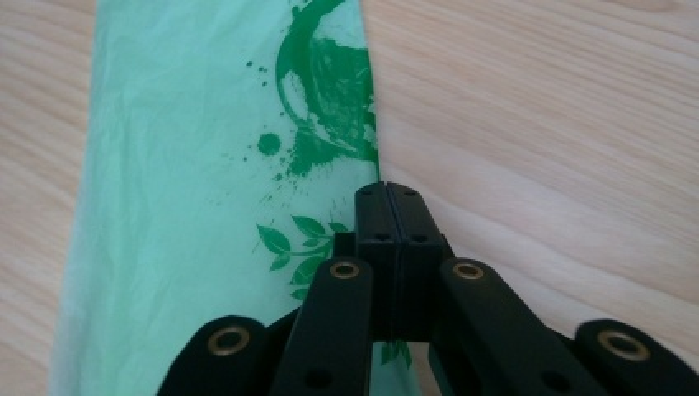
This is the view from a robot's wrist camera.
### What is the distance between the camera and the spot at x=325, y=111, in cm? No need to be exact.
13 centimetres

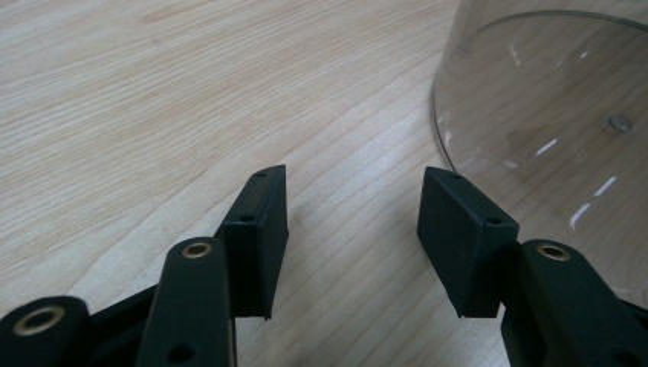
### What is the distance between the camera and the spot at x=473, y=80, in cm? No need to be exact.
14 centimetres

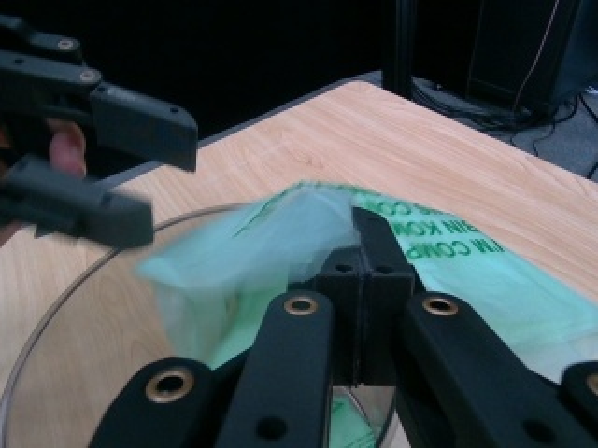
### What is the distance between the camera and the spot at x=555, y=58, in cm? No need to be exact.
133 centimetres

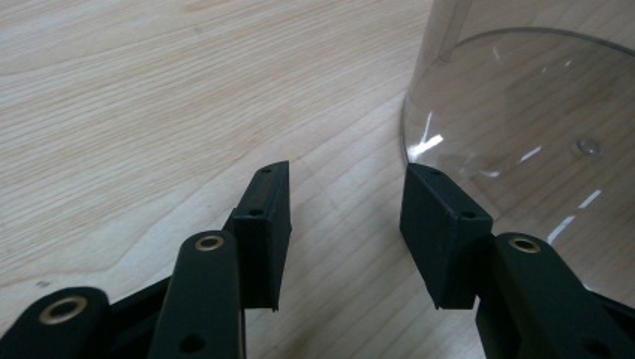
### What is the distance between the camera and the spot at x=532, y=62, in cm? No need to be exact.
14 centimetres

